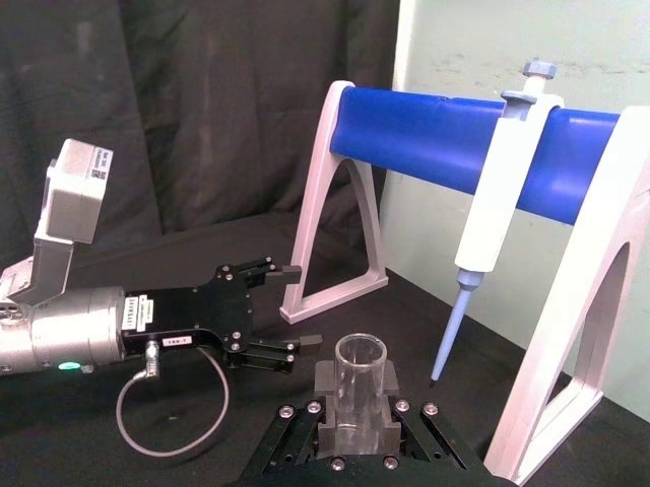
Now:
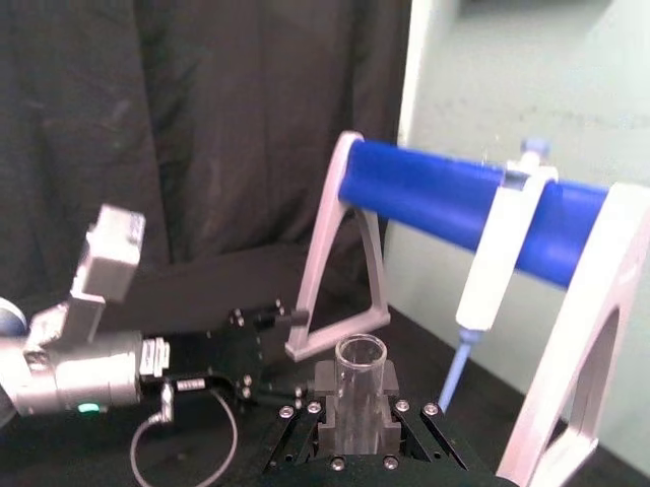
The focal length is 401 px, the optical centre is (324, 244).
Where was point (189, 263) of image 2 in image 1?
[181, 232]
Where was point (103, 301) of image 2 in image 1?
[70, 243]
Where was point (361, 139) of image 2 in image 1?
[352, 85]
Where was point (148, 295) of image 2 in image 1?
[139, 264]
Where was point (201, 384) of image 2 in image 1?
[188, 340]
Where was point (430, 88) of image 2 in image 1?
[426, 46]
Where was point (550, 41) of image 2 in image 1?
out of view
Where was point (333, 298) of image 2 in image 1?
[329, 263]
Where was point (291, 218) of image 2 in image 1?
[285, 185]
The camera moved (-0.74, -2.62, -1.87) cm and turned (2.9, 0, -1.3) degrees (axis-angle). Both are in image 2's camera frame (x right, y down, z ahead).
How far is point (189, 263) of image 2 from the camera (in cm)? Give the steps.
Same point in image 1: (181, 232)
Lens distortion: small
Corrected for the turn = (181, 232) rotated by (-2.9, 0, 1.3) degrees = (181, 249)
Shift in y = 249 - 263 = -14 px
Pixels from centre = 249 - 244 = 5 px
Depth = (focal length · move down - pixels from centre · move ahead) / shift = (401 · (-2.62) - 5 · (-1.87)) / (-14) = (-1050.62 - (-9.35)) / (-14) = -1041.27 / (-14) = 74.4 cm
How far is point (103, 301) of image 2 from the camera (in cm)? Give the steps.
Same point in image 1: (70, 243)
Lens distortion: small
Corrected for the turn = (70, 243) rotated by (-2.9, 0, 1.3) degrees = (70, 258)
Shift in y = 258 - 301 = -43 px
Pixels from centre = 258 - 244 = 14 px
Depth = (focal length · move down - pixels from centre · move ahead) / shift = (401 · (-2.62) - 14 · (-1.87)) / (-43) = (-1050.62 - (-26.18)) / (-43) = -1024.44 / (-43) = 23.8 cm
